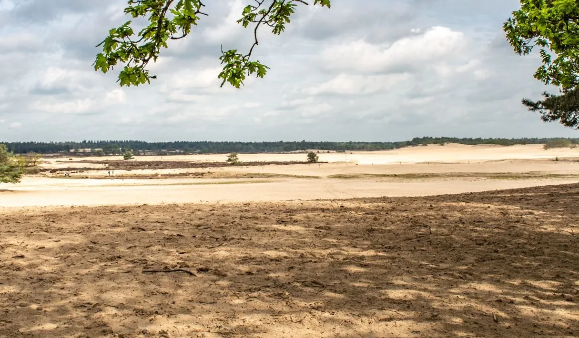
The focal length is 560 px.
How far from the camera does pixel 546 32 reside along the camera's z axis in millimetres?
8911

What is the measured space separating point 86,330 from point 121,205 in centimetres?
616

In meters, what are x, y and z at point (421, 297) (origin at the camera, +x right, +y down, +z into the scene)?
(1.15, 1.11, 5.07)

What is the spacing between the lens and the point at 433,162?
225 ft

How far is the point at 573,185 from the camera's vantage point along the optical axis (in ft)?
46.0

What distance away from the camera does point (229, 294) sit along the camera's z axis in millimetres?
5142

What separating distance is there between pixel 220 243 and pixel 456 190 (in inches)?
836

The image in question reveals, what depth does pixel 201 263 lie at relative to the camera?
6.04 metres

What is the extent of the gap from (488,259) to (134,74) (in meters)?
4.32

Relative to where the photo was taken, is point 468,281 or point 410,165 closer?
point 468,281

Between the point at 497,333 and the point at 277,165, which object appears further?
the point at 277,165

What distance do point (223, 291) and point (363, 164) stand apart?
61.2 m

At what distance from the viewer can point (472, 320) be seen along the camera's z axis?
460cm

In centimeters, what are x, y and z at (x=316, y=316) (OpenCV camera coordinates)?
(21, 117, 463)

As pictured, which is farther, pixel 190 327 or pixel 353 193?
pixel 353 193

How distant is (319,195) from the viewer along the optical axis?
22586 millimetres

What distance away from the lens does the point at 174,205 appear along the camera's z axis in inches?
398

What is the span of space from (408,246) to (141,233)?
342 cm

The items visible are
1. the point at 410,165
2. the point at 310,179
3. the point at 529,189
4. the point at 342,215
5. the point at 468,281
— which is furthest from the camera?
the point at 410,165

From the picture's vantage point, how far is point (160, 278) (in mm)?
5569

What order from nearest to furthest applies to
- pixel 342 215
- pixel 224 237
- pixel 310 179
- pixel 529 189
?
pixel 224 237, pixel 342 215, pixel 529 189, pixel 310 179

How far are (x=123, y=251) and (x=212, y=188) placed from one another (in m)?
24.2

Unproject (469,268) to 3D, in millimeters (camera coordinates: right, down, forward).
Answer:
(1863, 1010, 6001)
